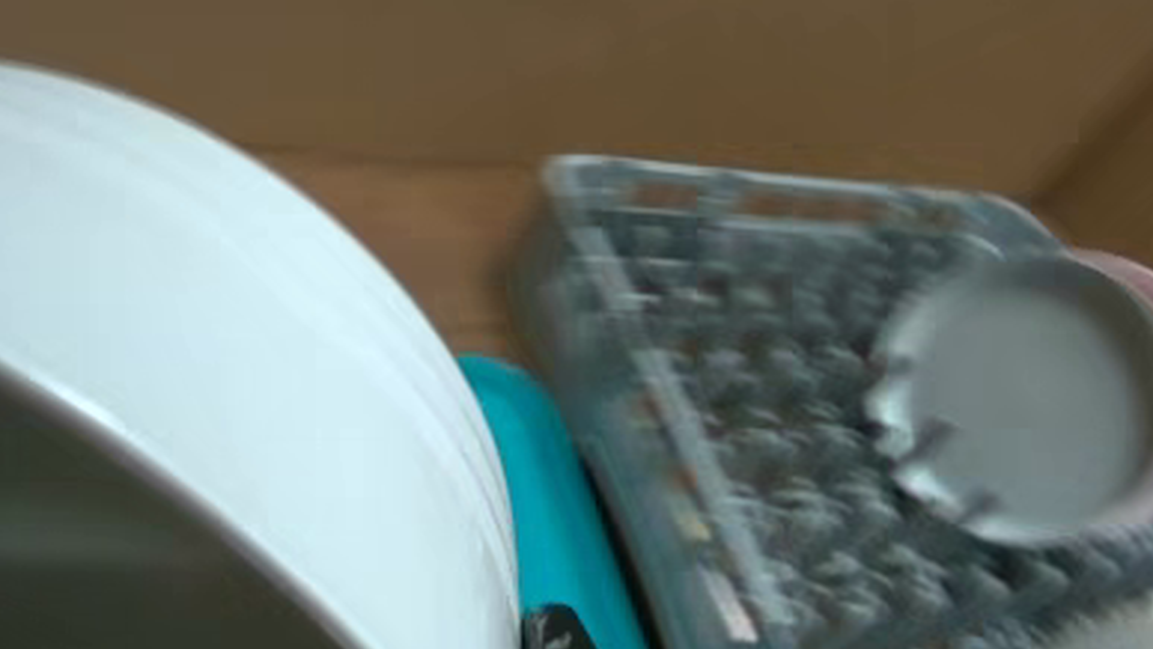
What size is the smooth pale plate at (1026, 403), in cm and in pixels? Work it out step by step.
Actual span ~ 17.7 cm
Edges: (901, 314), (1149, 475)
Apparent span = sqrt((1149 - 901)**2 + (475 - 314)**2) = 296 px
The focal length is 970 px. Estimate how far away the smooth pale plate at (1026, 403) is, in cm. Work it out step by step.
Distance from the camera = focal length * actual span / apparent span = 970 * 17.7 / 296 = 58.0 cm
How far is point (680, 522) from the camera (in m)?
0.504
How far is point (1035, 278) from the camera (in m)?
0.619
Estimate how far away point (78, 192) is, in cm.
7.5
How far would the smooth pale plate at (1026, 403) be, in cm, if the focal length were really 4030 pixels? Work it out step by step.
Distance from the camera = focal length * actual span / apparent span = 4030 * 17.7 / 296 = 241.0 cm
